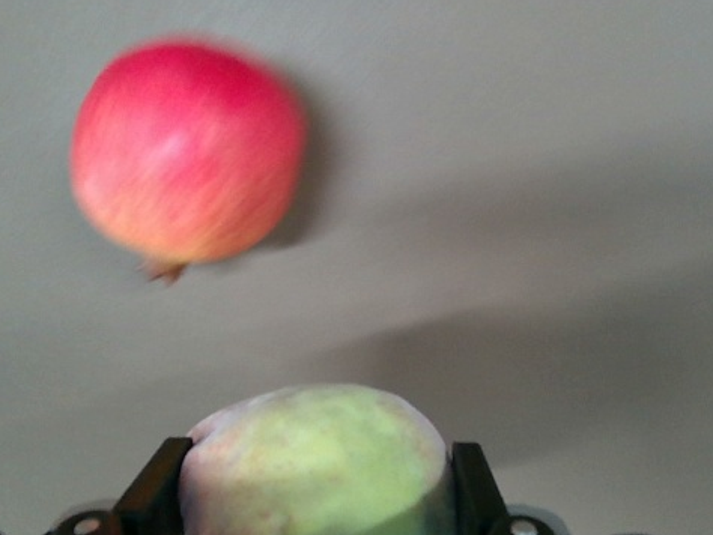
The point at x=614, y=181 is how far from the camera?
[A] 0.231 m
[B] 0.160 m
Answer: A
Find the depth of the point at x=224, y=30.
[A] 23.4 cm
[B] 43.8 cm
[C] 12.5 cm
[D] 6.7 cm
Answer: A
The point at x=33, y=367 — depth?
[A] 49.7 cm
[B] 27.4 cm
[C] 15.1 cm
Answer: B
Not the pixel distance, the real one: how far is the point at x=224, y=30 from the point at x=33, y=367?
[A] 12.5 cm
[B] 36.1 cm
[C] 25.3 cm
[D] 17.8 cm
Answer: D
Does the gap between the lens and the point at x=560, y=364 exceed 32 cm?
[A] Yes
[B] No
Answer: B
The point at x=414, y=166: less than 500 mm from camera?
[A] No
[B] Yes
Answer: B
